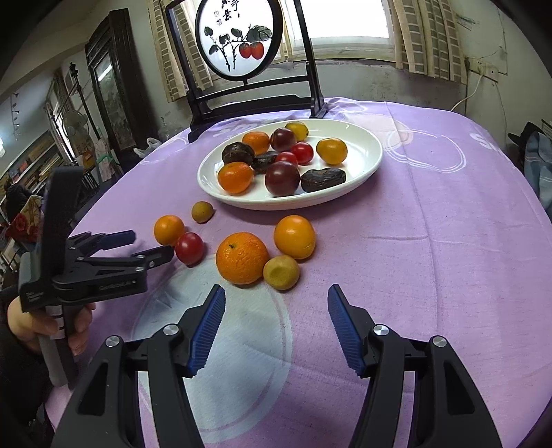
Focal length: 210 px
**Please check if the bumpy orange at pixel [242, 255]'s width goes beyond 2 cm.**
Yep

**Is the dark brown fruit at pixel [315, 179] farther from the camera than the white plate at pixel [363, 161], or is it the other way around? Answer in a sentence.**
When the dark brown fruit at pixel [315, 179] and the white plate at pixel [363, 161] are compared by camera distance, the farther is the white plate.

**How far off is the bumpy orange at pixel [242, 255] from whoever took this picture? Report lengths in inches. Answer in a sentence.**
The depth of the bumpy orange at pixel [242, 255] is 6.3 in.

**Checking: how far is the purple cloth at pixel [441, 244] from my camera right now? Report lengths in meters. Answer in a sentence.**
The depth of the purple cloth at pixel [441, 244] is 0.156 m.

